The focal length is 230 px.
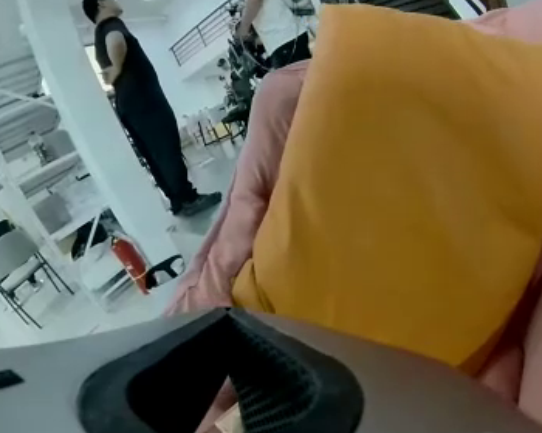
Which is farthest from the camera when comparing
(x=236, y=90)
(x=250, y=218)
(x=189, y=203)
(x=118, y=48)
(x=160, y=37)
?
(x=160, y=37)

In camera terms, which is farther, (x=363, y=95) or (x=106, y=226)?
(x=106, y=226)

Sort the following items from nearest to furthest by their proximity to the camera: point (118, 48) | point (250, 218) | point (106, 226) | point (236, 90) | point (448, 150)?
point (448, 150) → point (250, 218) → point (118, 48) → point (106, 226) → point (236, 90)

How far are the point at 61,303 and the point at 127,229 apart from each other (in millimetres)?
1225

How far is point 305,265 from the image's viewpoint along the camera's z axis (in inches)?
10.54

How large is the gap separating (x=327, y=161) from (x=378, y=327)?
0.626 feet

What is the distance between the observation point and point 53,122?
1.345 meters

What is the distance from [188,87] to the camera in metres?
6.235

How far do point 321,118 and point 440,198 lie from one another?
0.498ft

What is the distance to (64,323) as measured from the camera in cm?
130.4

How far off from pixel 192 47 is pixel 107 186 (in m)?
6.970

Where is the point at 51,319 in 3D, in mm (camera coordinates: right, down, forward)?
(-1777, 929, 1375)

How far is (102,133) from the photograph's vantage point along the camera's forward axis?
3.446 feet

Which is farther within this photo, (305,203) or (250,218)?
(250,218)

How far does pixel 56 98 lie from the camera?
0.876 m

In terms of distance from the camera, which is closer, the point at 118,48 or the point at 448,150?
the point at 448,150

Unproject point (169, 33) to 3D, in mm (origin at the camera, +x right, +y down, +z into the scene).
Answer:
(-3082, -5891, 5677)

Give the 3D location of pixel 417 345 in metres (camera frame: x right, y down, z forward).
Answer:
(0.166, 0.145, 0.232)

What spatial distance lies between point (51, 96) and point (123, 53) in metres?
0.512

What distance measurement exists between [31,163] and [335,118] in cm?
182.0

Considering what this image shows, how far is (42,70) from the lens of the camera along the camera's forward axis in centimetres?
79.0

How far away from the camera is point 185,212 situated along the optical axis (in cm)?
154.2

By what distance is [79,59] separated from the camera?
868mm
